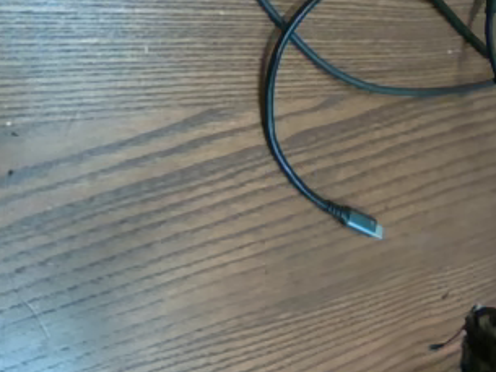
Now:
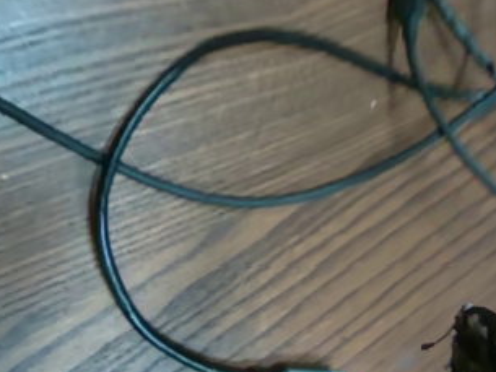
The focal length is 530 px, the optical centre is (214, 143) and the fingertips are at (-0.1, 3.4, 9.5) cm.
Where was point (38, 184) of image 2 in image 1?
[239, 25]
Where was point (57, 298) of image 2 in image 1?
[229, 105]
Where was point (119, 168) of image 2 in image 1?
[291, 34]
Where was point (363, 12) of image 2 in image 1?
out of view
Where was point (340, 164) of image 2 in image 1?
[418, 84]
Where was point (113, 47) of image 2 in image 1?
out of view
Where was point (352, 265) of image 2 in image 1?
[406, 158]
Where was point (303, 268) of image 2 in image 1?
[375, 147]
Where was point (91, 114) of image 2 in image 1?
out of view
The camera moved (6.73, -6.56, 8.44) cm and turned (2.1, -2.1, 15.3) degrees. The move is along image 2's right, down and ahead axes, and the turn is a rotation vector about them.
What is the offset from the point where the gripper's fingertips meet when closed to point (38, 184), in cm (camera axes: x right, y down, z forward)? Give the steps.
Match in image 1: (239, 25)
Lens distortion: small
Corrected for the turn = (239, 25) rotated by (-2.1, 2.1, -15.3) degrees = (229, 40)
Parallax in x = 229 - 38 = 191 px
Pixels from centre = 229 - 214 = 15 px
Depth = (focal length × move right - pixels from centre × move ahead) / parallax = (530 × 6.73 - 15 × 8.44) / 191 = (3566.9 - 126.6) / 191 = 3440.3 / 191 = 18.0 cm
Right of the camera = (x - centre x) × depth / focal length = (38 - 214) × 18.0 / 530 = -6.0 cm
Down from the camera = (y - centre y) × depth / focal length = (184 - 143) × 18.0 / 530 = 1.4 cm
From the fingertips = (right, down, depth) - fingertips = (-6.0, 1.4, 18.0) - (-0.1, 3.4, 9.5) = (-5.9, -2.0, 8.5) cm
If I closed now, would that point be between the fingertips? no
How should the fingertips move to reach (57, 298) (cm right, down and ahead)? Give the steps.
Match in image 1: (229, 105)
Lens distortion: small
Corrected for the turn = (229, 105) rotated by (-2.1, 2.1, -15.3) degrees = (240, 119)
Parallax in x = 240 - 57 = 183 px
Pixels from centre = 240 - 214 = 26 px
Depth = (focal length × move right - pixels from centre × move ahead) / parallax = (530 × 6.73 - 26 × 8.44) / 183 = (3566.9 - 219.44) / 183 = 3347.46 / 183 = 18.3 cm
Right of the camera = (x - centre x) × depth / focal length = (57 - 214) × 18.3 / 530 = -5.4 cm
Down from the camera = (y - centre y) × depth / focal length = (298 - 143) × 18.3 / 530 = 5.4 cm
From the fingertips = (right, down, depth) - fingertips = (-5.4, 5.4, 18.3) - (-0.1, 3.4, 9.5) = (-5.3, 2.0, 8.8) cm
If I closed now, would that point be between the fingertips? no
